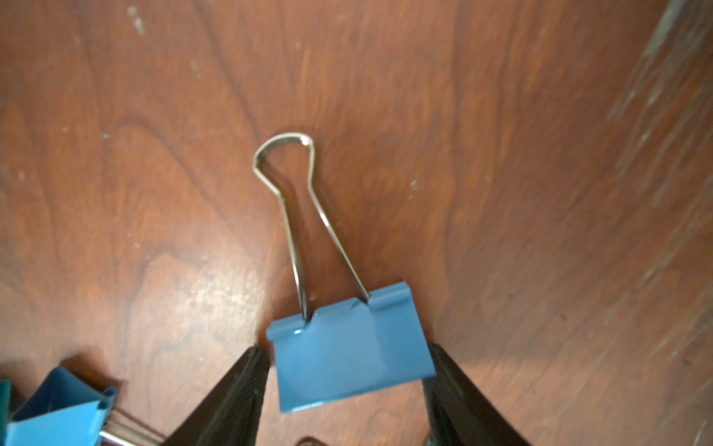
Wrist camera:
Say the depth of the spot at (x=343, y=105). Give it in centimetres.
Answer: 7 centimetres
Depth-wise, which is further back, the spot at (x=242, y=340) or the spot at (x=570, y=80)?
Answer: the spot at (x=242, y=340)
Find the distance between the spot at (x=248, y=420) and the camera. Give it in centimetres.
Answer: 7 centimetres
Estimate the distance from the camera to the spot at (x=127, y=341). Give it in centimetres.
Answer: 9 centimetres
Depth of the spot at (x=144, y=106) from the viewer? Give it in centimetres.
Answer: 7 centimetres
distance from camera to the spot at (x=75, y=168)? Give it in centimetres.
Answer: 8 centimetres
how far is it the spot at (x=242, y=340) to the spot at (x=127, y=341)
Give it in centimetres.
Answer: 4 centimetres
